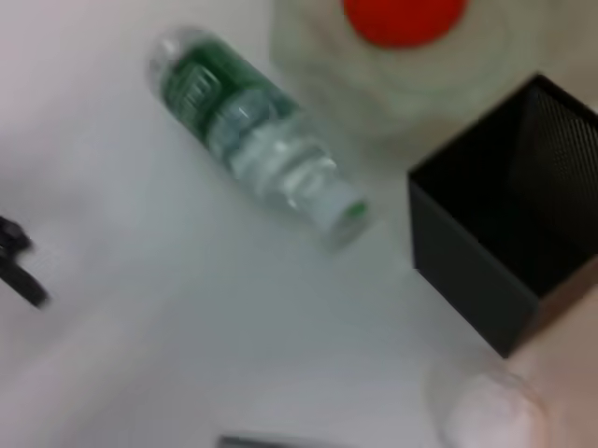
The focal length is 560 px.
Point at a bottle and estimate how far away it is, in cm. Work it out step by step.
Position in the image: (252, 128)
Edge pixels: (225, 168), (291, 99)
Apparent size = √((291 - 225)² + (168 - 99)²) = 95 px
True size ≈ 5.8 cm
Depth = focal length · true size / apparent size = 560 · 5.8 / 95 = 34.2 cm
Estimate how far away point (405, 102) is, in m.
0.371
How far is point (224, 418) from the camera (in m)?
0.310
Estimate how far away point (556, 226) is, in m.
0.305
